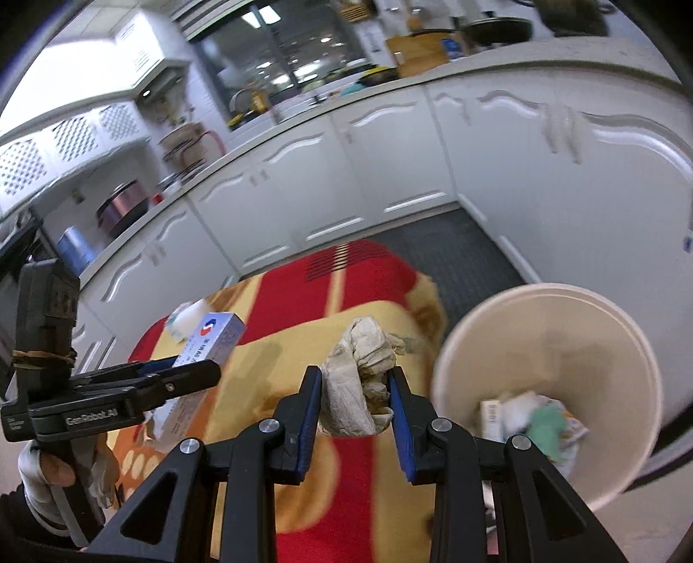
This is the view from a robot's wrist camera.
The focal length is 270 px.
[request] Q: distance between the cream trash bin located at (x=545, y=312) and pixel (x=229, y=522)?
[reply] about 14.5in
[request] I'd like to know which is nearer the camera: the crumpled beige tissue located at (x=362, y=368) or the cream trash bin located at (x=545, y=312).
[reply] the crumpled beige tissue
[request] What's the depth to pixel (x=286, y=276)?
[reply] about 14.6in
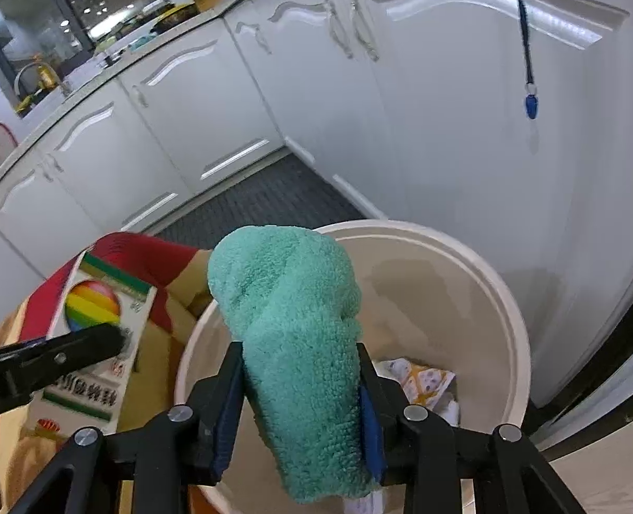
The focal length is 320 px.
[request] Q: distance between the rolled teal cloth located at (x=288, y=308) and pixel (x=111, y=213)?
[reply] about 57.2in
[request] I'd like to know which is nearer the camera: pixel (x=482, y=246) or the rolled teal cloth located at (x=288, y=308).
[reply] the rolled teal cloth located at (x=288, y=308)
[request] What's the depth to pixel (x=533, y=409)?
[reply] about 16.9in
